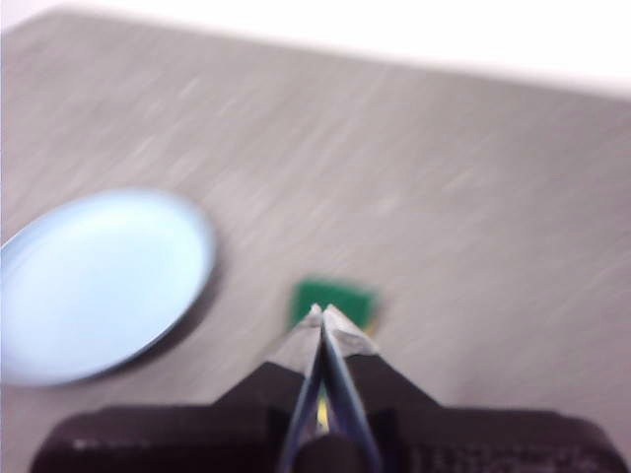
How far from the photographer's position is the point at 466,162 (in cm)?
53.2

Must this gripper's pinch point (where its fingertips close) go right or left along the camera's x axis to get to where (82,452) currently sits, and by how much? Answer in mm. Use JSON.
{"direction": "left", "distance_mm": 28}

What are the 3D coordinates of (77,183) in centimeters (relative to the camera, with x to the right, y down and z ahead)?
(-28.4, -6.0, 51.7)

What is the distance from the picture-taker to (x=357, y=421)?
0.08 metres

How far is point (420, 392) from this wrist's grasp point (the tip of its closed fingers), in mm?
53

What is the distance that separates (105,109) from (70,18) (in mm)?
376

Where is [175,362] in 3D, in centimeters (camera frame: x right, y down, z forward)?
(-12.0, 10.3, 36.0)

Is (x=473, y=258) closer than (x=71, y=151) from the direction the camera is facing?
Yes

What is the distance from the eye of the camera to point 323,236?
454 millimetres

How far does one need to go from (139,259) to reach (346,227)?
0.21 m

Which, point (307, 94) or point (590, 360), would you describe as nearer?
point (590, 360)

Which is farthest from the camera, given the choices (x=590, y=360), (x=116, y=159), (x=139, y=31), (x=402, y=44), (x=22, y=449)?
(x=139, y=31)

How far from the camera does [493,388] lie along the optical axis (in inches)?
13.38

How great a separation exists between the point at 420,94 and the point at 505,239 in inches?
11.40

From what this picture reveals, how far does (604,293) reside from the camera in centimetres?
39.7

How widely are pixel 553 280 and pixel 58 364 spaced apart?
16.83 inches

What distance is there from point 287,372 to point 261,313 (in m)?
0.31

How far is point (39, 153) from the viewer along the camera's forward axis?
1.837 feet

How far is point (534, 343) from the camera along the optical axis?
1.199ft

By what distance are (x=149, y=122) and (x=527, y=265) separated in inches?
19.67

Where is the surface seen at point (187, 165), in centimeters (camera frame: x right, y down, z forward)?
(-16.4, -8.5, 54.0)

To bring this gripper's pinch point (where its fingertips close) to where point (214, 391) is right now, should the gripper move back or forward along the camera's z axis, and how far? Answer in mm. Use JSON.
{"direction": "forward", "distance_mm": 210}

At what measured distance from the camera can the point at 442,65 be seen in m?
0.70

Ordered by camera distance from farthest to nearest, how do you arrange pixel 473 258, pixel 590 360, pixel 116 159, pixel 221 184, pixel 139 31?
pixel 139 31 > pixel 116 159 > pixel 221 184 > pixel 473 258 > pixel 590 360

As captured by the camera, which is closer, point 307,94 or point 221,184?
point 221,184

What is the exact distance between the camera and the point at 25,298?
39.9cm

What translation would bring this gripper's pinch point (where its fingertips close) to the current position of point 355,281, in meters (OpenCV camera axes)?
(0.030, 0.017, 0.279)
